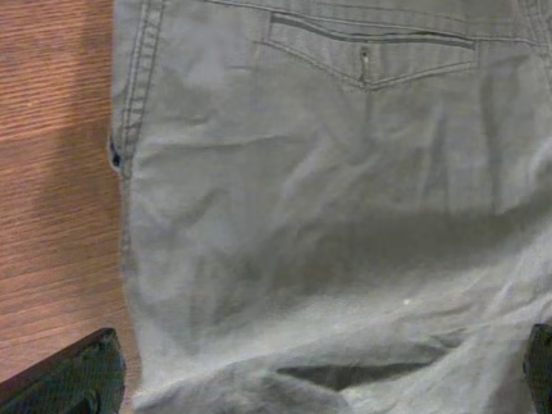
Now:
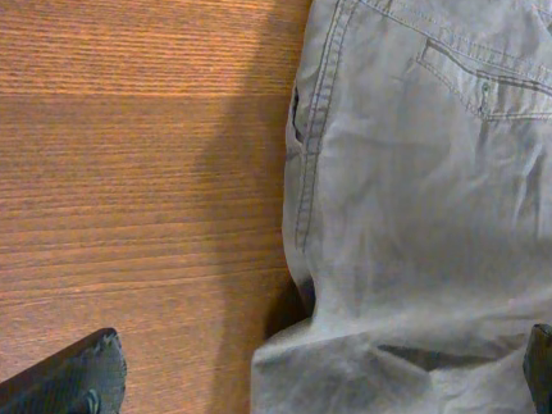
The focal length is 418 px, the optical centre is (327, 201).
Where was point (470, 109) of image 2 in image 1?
[348, 82]
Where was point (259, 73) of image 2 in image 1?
[85, 97]
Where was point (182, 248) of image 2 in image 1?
[41, 297]
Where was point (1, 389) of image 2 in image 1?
on the gripper
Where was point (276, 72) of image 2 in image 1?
[104, 92]
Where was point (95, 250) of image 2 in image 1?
out of view
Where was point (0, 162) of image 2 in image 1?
out of view
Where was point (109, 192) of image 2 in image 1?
out of view
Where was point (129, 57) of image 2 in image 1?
out of view
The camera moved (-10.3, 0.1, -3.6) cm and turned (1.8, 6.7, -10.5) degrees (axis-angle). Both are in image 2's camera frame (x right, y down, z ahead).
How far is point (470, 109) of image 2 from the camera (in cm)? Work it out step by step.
Same point in image 1: (348, 82)
Lens distortion: small
Without the rotation = (348, 82) rotated by (-1.8, -6.7, 10.5) degrees = (319, 98)
Disparity in x = 319 - 470 = -151 px
Pixels from centre = 319 - 327 = -8 px
Depth = (focal length * move right - pixels from centre * move ahead) / disparity = (418 * (-10.3) - (-8) * (-3.6)) / (-151) = (-4305.4 - 28.8) / (-151) = -4334.2 / (-151) = 28.7 cm
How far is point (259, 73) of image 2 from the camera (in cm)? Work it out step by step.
Same point in image 1: (85, 97)
Lens distortion: small
Without the rotation = (85, 97) rotated by (-1.8, -6.7, 10.5) degrees = (42, 54)
Disparity in x = 42 - 259 = -217 px
Pixels from centre = 42 - 327 = -285 px
Depth = (focal length * move right - pixels from centre * move ahead) / disparity = (418 * (-10.3) - (-285) * (-3.6)) / (-217) = (-4305.4 - 1026) / (-217) = -5331.4 / (-217) = 24.6 cm
